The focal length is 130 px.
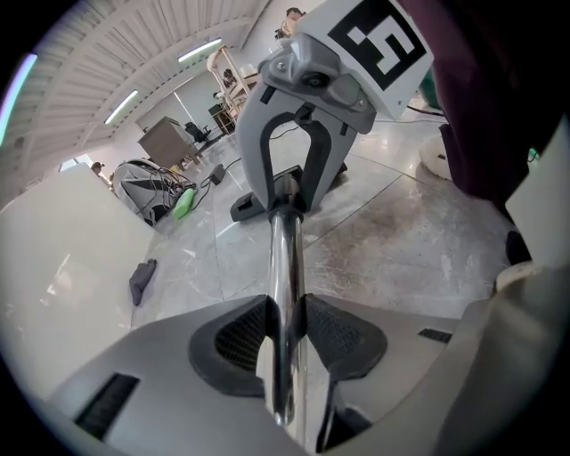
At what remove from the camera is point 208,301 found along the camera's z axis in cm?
20.2

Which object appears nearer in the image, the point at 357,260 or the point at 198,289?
the point at 357,260

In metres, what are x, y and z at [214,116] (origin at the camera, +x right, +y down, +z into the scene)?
(-2.108, -3.470, 3.114)

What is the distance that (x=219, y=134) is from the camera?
3896mm

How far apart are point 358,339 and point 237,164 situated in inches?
28.81

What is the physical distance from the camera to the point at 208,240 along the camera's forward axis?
1.007 ft

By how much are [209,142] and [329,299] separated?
5431 mm

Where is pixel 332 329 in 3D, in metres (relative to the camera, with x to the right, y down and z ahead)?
(0.030, 0.060, 0.067)

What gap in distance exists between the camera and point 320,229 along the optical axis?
208mm

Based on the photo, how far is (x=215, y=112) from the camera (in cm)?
300.6

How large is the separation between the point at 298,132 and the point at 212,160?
885 mm

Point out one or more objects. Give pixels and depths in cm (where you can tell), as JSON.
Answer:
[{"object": "dark cloth", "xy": [141, 280]}, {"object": "tube", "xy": [283, 268], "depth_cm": 11.8}]

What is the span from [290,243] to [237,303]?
2.73 inches

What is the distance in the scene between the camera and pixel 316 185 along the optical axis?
0.13 m

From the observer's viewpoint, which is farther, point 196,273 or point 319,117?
point 196,273

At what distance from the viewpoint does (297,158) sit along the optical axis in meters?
0.39

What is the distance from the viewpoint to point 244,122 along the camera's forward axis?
3.25 inches

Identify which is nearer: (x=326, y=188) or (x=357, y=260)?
(x=326, y=188)
